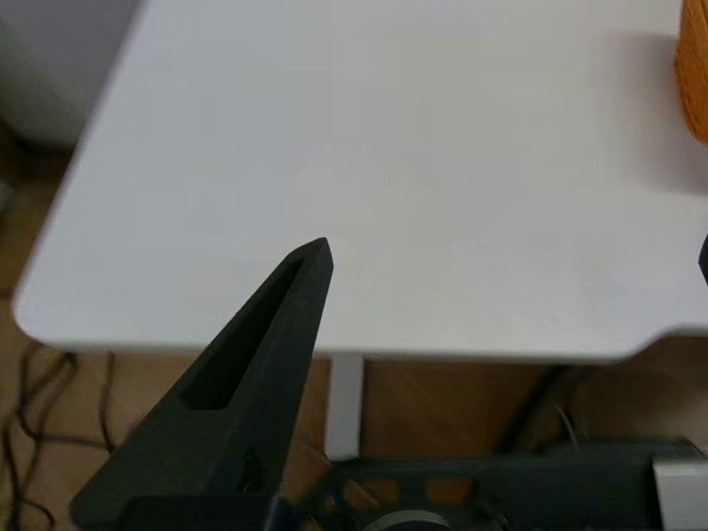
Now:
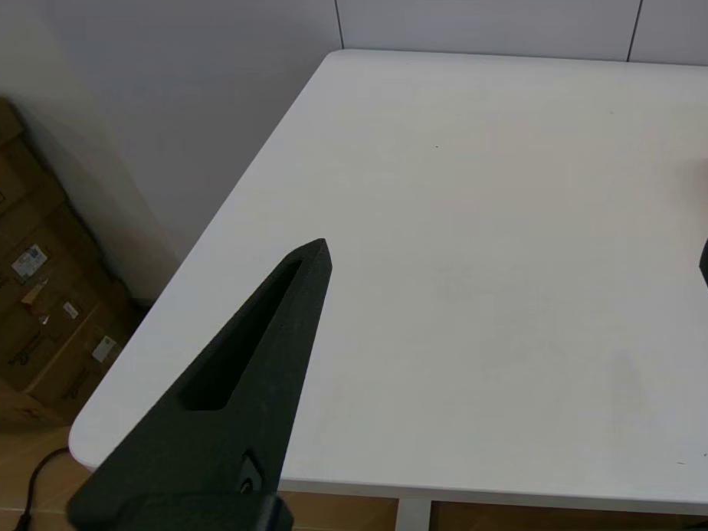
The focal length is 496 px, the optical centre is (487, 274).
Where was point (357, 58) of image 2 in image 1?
out of view
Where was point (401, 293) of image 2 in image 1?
[324, 176]
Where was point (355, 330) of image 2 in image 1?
[282, 215]
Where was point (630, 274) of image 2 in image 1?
[540, 159]
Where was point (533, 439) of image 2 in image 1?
[444, 311]
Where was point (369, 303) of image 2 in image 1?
[293, 187]
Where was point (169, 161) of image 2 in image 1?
out of view
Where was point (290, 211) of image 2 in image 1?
[198, 82]
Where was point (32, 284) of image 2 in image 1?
out of view
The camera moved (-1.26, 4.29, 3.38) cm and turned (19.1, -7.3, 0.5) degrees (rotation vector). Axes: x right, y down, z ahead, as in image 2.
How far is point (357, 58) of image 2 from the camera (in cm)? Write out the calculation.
Match in image 1: out of view, so can't triangulate
Estimated depth ≈ 64.7 cm
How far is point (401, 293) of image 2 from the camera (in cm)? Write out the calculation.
Match in image 1: (324, 176)
Lens distortion: small
Without the rotation = (324, 176) rotated by (-19.1, 7.3, -0.5) degrees = (393, 345)
Disparity in y = 345 − 293 = 52 px
Pixels from centre = 345 − 274 = 71 px
Depth = (focal length × move down − pixels from centre × move ahead) / disparity = (496 × 4.29 − 71 × 3.38) / 52 = (2127.84 − 239.98) / 52 = 1887.86 / 52 = 36.3 cm
